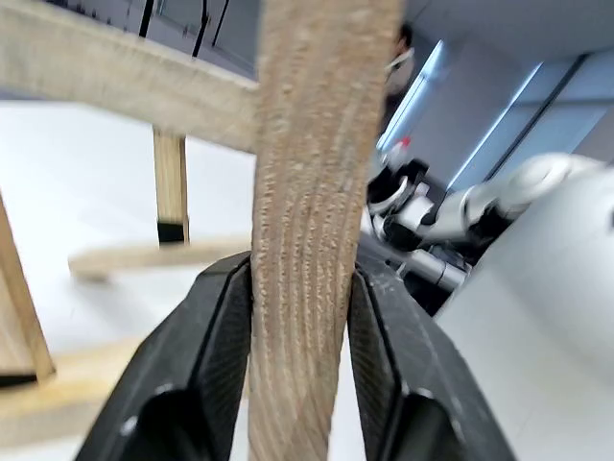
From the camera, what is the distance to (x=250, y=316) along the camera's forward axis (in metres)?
0.086

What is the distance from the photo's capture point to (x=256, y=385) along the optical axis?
0.296 feet

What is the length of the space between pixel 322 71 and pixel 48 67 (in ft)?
0.243

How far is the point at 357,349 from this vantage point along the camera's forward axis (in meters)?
0.075

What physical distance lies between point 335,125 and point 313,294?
1.83 inches

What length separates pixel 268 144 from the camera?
0.076 metres

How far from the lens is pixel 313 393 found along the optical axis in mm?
91

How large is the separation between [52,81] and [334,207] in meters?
0.085

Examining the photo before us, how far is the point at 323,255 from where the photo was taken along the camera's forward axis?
8.1 centimetres

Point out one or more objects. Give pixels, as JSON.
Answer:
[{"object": "black-footed leg", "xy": [171, 181]}]

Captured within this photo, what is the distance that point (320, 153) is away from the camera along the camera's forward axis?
0.250 ft

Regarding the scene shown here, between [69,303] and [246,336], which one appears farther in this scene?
[69,303]

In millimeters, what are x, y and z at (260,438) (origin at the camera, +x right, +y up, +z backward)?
(-15, -62, -94)

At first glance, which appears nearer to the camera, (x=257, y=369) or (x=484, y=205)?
(x=257, y=369)

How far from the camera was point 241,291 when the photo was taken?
3.07 inches

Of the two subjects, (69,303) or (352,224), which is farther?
(69,303)

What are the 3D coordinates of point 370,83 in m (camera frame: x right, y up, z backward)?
(0.016, 0.041, -0.073)
